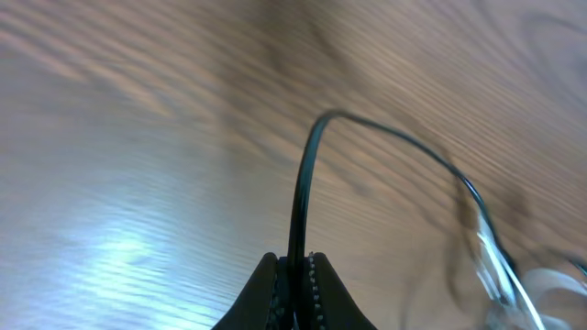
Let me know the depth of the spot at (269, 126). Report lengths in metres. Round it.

It's roughly 0.25 metres from the lens.

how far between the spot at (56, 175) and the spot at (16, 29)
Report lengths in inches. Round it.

Around 4 inches.

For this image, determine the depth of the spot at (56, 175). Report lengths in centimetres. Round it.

Looks like 20 centimetres.

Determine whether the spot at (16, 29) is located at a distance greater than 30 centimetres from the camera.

nope

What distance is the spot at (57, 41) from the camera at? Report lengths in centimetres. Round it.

The spot at (57, 41) sits about 20 centimetres away.

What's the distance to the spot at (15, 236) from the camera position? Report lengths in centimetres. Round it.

Looks like 20 centimetres.

